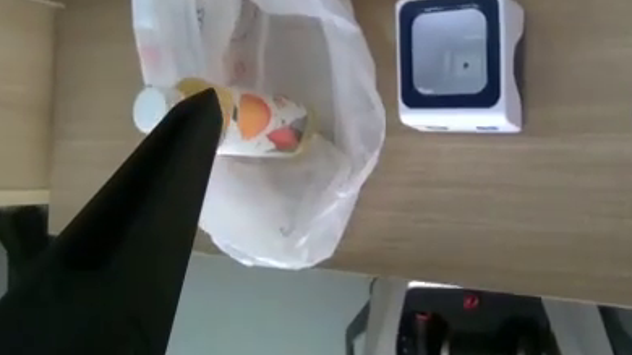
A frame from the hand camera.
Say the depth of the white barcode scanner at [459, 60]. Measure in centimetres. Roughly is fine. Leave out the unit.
40
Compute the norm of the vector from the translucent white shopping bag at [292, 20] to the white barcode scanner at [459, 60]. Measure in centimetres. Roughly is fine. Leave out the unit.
22
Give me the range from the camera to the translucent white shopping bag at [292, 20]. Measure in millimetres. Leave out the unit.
547
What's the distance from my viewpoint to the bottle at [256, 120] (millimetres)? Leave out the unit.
500
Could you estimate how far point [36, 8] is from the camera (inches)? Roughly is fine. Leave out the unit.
31
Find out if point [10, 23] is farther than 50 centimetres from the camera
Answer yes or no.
Yes.
